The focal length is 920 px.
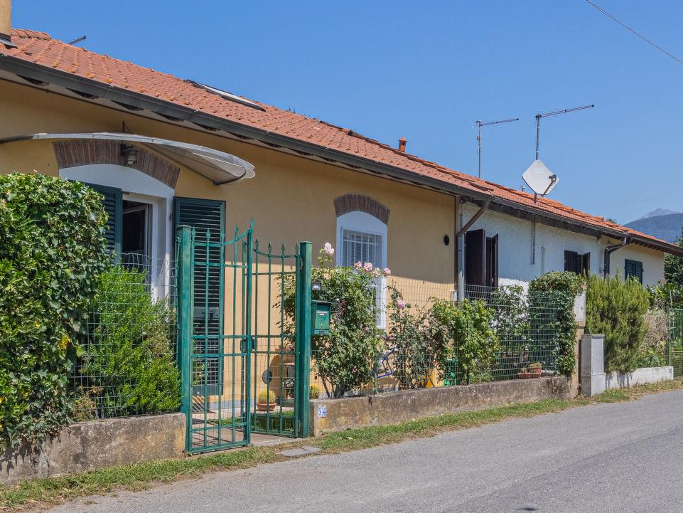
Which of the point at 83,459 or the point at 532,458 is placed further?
the point at 532,458

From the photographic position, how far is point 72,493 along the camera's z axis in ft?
23.9

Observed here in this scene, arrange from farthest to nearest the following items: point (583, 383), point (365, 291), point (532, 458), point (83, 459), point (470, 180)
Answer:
point (470, 180), point (583, 383), point (365, 291), point (532, 458), point (83, 459)

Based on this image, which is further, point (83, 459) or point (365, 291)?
point (365, 291)

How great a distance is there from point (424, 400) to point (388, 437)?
1755mm

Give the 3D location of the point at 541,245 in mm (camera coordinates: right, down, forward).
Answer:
(4442, -245, 20494)

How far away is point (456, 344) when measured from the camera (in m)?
13.6

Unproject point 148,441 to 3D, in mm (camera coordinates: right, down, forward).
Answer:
(-1750, 1669, 8494)

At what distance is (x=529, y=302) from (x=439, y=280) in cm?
165

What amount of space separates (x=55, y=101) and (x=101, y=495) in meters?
4.48

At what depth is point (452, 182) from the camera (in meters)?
16.6

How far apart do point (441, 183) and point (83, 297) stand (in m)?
8.46

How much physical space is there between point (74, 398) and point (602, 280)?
12690 mm

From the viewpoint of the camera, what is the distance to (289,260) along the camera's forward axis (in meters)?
11.7

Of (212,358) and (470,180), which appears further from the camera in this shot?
(470,180)

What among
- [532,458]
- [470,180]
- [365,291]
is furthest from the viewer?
[470,180]

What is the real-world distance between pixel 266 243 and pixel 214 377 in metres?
2.03

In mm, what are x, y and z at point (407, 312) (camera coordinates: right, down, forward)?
(924, 774, 12902)

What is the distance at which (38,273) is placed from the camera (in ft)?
24.0

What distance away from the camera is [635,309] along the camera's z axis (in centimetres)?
1873

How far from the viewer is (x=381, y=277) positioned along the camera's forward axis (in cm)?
1453

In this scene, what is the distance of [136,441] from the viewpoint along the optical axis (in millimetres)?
8393

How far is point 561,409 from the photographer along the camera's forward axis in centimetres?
1489
